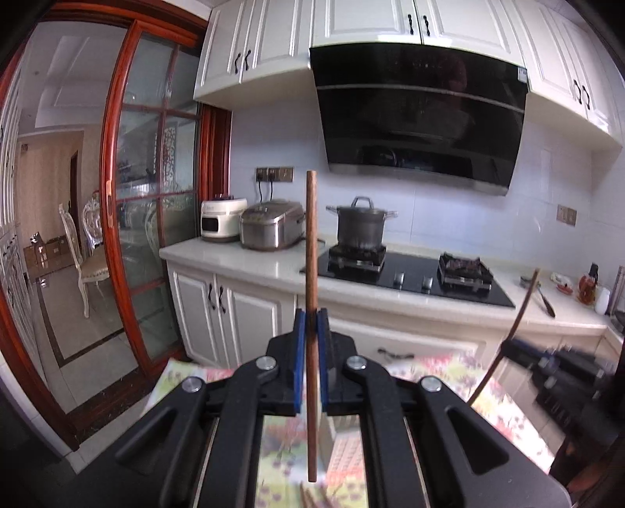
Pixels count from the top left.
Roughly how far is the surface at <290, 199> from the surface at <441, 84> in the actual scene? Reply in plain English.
Measured point to point, the surface at <290, 199> and the surface at <441, 84> are 1011 millimetres apart.
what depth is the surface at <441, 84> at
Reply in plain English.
The camera is separated from the surface at <441, 84> by 648 millimetres.
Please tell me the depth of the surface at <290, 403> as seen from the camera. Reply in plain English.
The surface at <290, 403> lies at roughly 61 millimetres from the camera.
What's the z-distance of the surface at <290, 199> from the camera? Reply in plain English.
The surface at <290, 199> sits 1372 millimetres from the camera.
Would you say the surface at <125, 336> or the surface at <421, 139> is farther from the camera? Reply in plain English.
Of the surface at <125, 336> and the surface at <421, 139>, the more distant from the viewpoint is the surface at <125, 336>.
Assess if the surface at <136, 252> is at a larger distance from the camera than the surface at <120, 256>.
Yep.
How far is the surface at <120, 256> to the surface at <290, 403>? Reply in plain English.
A straight line from the surface at <120, 256> to the surface at <290, 403> would be 1287 millimetres long.
